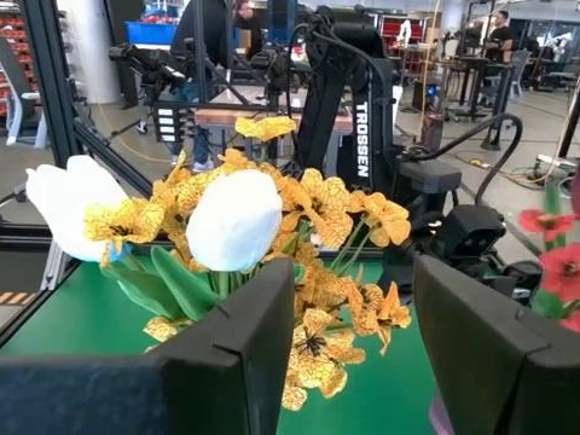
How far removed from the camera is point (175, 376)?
0.124 ft

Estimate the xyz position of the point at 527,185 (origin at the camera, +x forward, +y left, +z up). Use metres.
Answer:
(3.806, -2.402, 0.324)

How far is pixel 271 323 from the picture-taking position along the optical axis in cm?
7.6

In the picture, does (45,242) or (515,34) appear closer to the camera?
(45,242)

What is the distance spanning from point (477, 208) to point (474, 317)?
358mm

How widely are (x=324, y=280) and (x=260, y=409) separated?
0.131 meters

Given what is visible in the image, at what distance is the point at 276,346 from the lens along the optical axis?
0.081 metres

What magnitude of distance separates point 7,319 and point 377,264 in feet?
1.768

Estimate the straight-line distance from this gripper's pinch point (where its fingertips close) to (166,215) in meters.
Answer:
0.105

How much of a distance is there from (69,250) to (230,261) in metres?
0.072

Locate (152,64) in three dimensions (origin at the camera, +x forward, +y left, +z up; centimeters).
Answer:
(210.5, 72.1, 80.7)

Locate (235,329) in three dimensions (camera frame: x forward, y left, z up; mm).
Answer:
(67, 9, -19)

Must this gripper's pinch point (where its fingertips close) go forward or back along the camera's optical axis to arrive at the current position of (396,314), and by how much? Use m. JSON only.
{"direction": "forward", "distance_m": 0.093}

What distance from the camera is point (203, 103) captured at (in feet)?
7.841

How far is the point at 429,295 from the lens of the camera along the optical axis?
0.092 metres

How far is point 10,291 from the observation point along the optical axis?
0.642 meters

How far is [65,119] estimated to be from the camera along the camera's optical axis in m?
0.653

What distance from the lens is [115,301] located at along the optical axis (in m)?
0.627

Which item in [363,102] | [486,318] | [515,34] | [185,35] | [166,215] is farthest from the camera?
[515,34]

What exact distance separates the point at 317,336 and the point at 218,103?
95.81 inches

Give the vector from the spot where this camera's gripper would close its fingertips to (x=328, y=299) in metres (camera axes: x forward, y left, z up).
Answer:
(0.086, -0.002, -0.023)

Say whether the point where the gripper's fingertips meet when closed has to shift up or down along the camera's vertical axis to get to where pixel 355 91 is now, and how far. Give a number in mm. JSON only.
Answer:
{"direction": "up", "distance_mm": 175}

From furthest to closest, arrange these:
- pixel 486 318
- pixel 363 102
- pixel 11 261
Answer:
1. pixel 11 261
2. pixel 363 102
3. pixel 486 318

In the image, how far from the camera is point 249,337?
0.064 meters

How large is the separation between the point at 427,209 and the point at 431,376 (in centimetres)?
21.7

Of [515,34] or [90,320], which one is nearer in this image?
[90,320]

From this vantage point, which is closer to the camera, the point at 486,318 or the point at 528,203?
the point at 486,318
